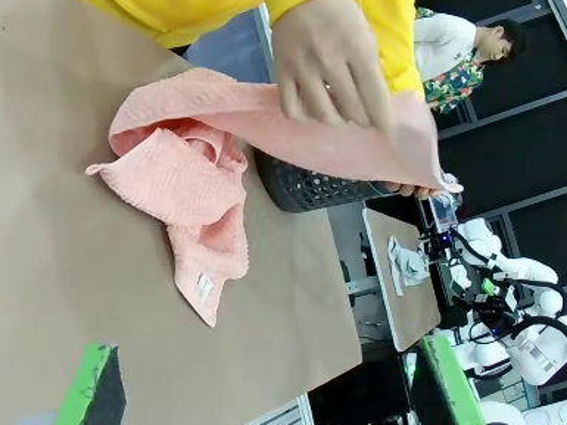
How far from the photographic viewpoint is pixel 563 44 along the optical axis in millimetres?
4118

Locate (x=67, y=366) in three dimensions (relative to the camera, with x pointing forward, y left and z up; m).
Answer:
(0.469, 0.206, -0.149)

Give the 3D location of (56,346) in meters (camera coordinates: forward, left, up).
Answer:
(0.465, 0.214, -0.128)

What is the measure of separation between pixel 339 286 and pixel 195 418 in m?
0.664

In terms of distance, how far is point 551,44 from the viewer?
164.22 inches

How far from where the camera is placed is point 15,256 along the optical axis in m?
0.451

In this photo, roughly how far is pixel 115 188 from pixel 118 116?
0.302 ft

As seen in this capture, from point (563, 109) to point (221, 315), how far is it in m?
4.359

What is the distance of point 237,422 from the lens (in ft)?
2.294

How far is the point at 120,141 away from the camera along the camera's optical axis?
62.2 cm

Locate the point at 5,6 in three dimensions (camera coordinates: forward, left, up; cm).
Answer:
(51.1, 31.1, 23.0)

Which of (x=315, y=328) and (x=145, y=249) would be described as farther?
(x=315, y=328)

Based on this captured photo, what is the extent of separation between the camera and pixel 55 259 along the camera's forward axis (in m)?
0.498

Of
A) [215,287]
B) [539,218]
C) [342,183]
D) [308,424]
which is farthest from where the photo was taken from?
[539,218]

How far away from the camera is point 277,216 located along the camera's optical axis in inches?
40.26

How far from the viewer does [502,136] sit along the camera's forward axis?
440.4 cm

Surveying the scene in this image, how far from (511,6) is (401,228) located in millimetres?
2984

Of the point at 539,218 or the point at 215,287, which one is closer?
the point at 215,287

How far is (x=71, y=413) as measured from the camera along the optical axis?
0.118m

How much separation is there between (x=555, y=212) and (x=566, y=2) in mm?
1848

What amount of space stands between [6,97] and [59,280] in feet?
0.641

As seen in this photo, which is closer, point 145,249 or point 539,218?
point 145,249

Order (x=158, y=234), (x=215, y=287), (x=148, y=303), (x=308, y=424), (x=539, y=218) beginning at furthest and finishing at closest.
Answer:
(x=539, y=218) > (x=308, y=424) > (x=215, y=287) > (x=158, y=234) > (x=148, y=303)
